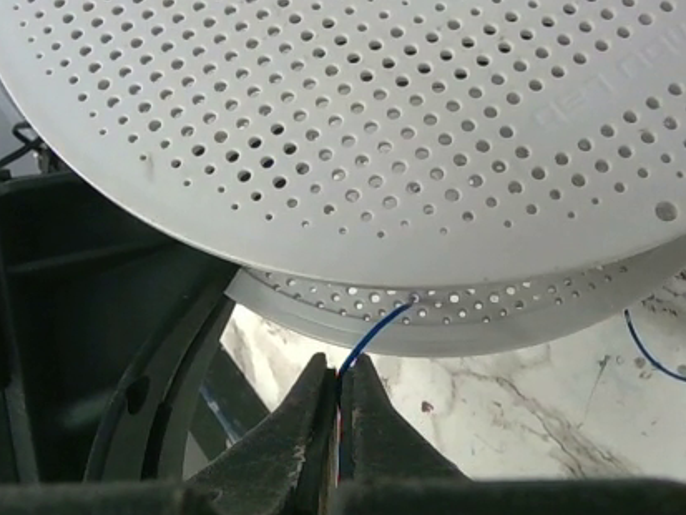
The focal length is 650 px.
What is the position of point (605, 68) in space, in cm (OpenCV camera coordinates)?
(4.3, -3.1, 10.5)

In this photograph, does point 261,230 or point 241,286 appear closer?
point 261,230

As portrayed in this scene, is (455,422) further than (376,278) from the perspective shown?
Yes

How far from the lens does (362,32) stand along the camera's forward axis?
0.379 feet

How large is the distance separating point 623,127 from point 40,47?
0.354 feet

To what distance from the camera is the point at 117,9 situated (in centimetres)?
12.8

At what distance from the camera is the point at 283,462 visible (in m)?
0.08

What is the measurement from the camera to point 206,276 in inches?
6.64

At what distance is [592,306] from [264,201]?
90 millimetres

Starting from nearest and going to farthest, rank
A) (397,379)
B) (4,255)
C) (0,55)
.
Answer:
(0,55) → (4,255) → (397,379)

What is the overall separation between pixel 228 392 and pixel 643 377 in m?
0.36

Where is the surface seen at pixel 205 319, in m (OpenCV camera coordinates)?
(-0.037, 0.017, 0.175)

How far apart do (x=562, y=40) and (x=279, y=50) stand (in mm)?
49

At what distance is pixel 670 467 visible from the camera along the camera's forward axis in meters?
0.28

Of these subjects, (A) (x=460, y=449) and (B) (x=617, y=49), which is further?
(A) (x=460, y=449)

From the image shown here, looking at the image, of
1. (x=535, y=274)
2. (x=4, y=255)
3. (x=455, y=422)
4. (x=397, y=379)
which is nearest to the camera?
(x=535, y=274)

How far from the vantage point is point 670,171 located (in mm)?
99

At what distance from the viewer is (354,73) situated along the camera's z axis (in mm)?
113

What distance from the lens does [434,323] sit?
0.16 metres

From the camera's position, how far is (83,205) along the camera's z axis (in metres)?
0.18

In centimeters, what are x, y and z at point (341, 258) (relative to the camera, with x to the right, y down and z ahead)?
(0.0, 0.0, 10.5)

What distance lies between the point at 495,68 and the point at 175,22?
2.38 inches

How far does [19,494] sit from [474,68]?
0.313 feet
